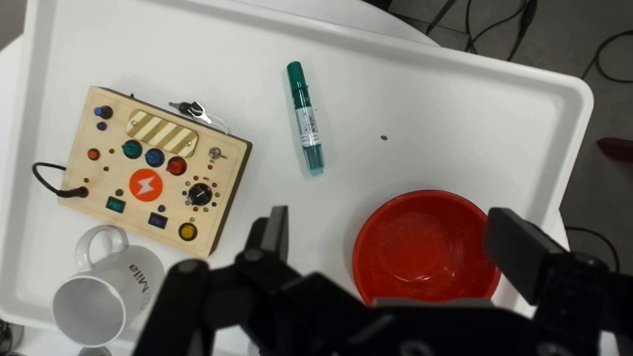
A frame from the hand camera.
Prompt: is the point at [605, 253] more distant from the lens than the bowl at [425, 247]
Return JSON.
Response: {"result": true}

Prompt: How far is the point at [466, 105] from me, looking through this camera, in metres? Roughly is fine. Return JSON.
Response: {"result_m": 0.43}

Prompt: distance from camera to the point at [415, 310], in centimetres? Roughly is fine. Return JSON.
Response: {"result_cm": 9}

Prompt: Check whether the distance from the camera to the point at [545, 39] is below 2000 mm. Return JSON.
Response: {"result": true}

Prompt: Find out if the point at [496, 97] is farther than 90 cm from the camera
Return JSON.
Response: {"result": false}

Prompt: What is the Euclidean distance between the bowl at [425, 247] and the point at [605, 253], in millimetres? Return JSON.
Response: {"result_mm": 1149}

